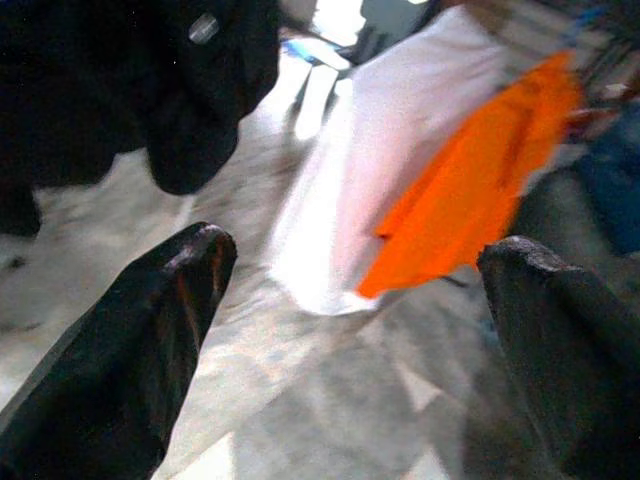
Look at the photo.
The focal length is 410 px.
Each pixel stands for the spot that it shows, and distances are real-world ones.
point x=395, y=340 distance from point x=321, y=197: 51.5 cm.
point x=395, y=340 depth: 109.6 cm.
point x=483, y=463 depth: 91.0 cm.
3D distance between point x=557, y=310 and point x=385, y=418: 94.3 cm.
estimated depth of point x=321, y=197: 78.4 cm.
